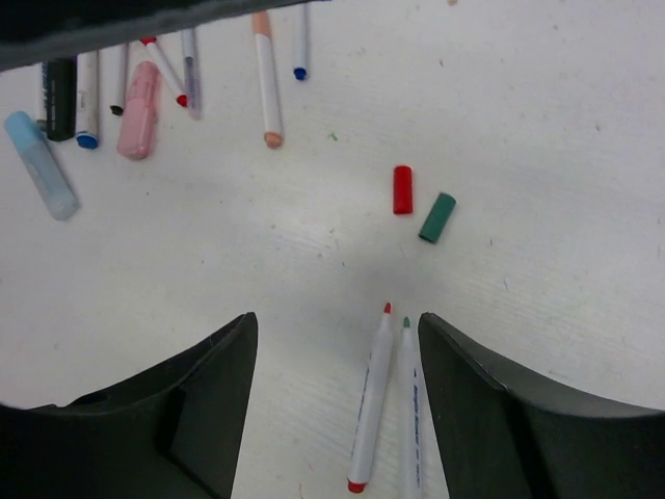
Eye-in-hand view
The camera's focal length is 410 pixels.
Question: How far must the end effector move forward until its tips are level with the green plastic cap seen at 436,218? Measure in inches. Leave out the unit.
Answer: 3.8

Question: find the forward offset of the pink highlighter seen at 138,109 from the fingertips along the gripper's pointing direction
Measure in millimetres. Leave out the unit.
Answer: 223

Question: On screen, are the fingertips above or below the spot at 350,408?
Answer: above

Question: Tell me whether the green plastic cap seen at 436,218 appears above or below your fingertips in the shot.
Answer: above

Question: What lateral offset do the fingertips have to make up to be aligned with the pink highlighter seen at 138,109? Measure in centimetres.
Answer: left: 16.5

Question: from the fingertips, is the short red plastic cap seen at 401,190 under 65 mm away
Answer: no

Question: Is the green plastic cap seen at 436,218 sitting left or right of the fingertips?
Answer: right

